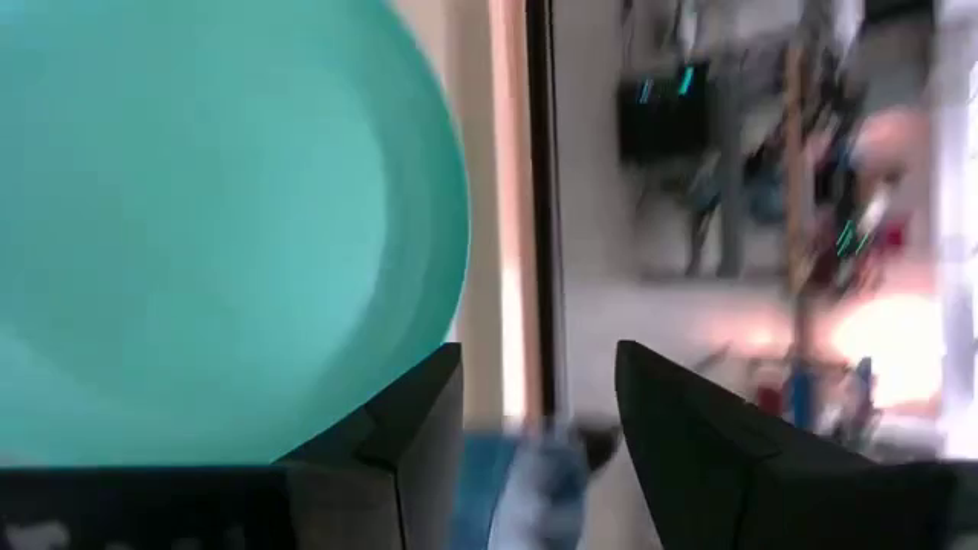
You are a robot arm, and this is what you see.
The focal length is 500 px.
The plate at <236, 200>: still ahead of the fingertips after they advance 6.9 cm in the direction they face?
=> Yes
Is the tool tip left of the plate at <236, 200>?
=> No
